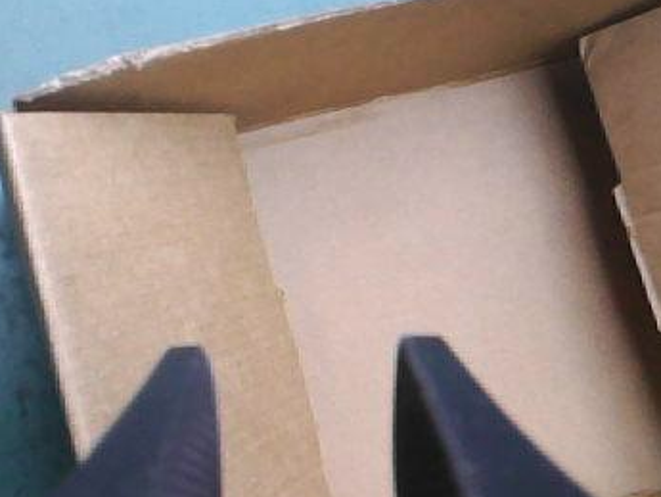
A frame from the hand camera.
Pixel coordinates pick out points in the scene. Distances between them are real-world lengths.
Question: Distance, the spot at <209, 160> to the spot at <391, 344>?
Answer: approximately 11.3 centimeters

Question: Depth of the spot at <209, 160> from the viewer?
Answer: approximately 28.8 centimeters

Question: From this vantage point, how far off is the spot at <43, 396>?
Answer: approximately 32.3 centimeters

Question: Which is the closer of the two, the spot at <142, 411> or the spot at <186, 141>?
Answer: the spot at <142, 411>

